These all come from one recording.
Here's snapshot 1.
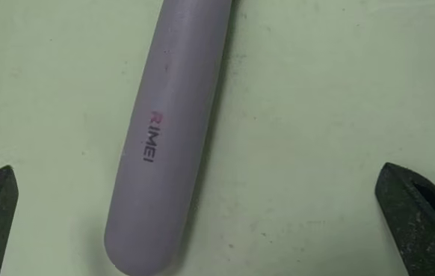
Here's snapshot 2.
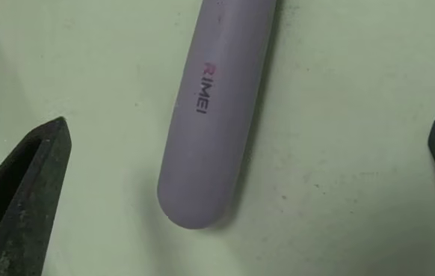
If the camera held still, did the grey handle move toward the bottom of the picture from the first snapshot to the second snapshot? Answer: No
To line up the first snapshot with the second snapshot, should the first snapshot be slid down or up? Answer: Up
